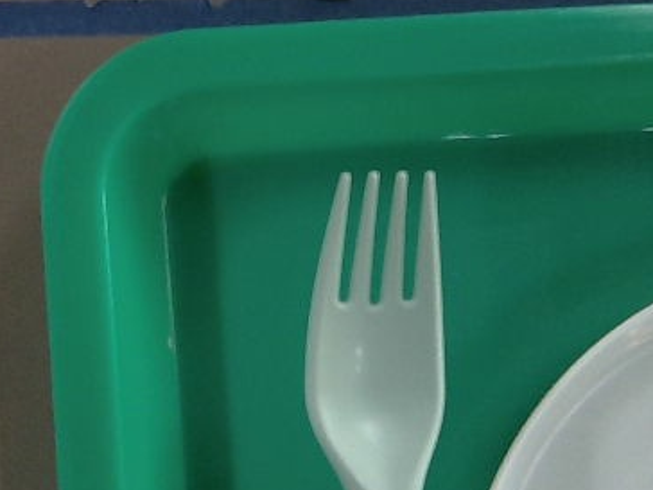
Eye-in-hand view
How far off is the spot at 99,157 from whoever took this picture in cm? -> 18.6 centimeters
Tell me if the spot at 427,130 is nearer to the camera than 30 centimeters. (Y/N) -> Y
Work out how far the spot at 99,157 is from the spot at 478,126. Give it in cm. -> 9.6 centimeters
